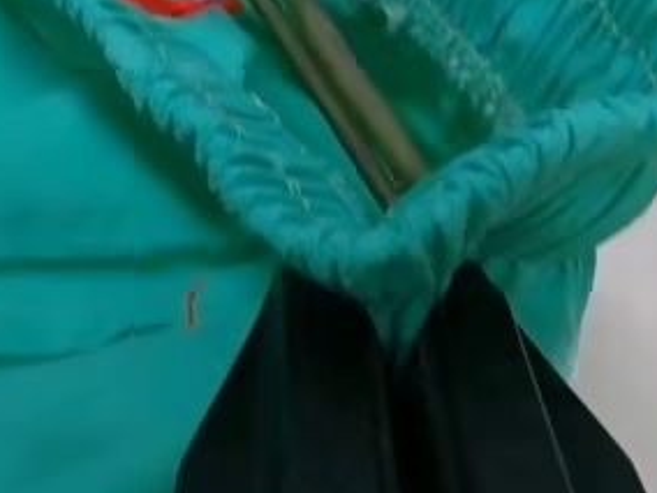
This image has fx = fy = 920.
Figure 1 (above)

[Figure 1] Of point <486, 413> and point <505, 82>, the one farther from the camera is point <505, 82>.
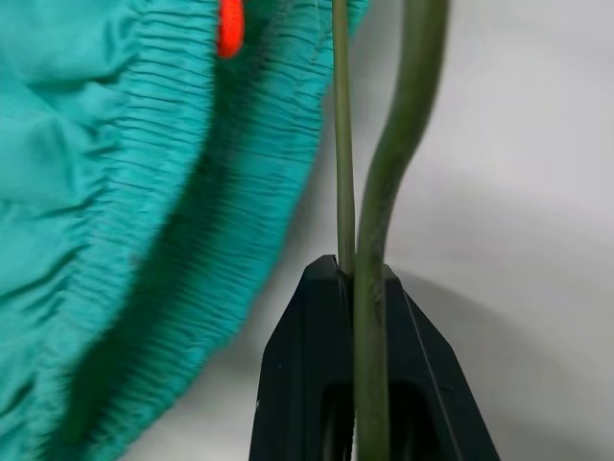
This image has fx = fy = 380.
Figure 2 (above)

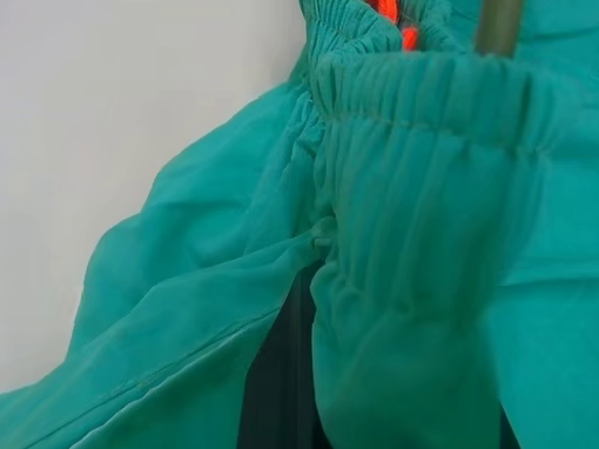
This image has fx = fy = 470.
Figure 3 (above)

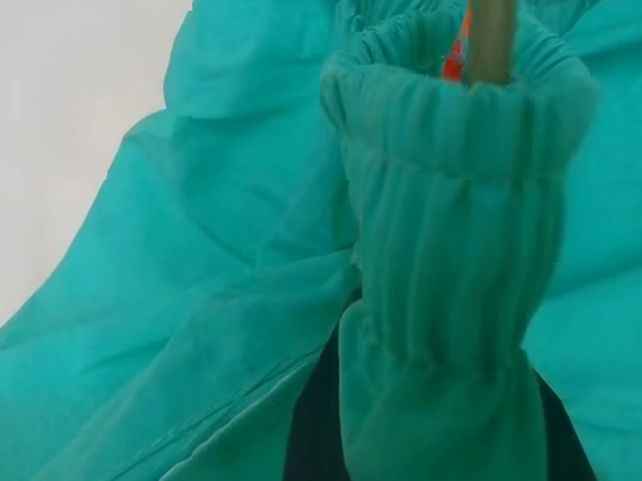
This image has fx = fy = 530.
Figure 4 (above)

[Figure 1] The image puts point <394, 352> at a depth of 3 inches.
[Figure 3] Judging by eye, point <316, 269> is 3 inches from the camera.
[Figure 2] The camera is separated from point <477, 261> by 5 inches.
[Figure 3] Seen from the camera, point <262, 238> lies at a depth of 5 inches.
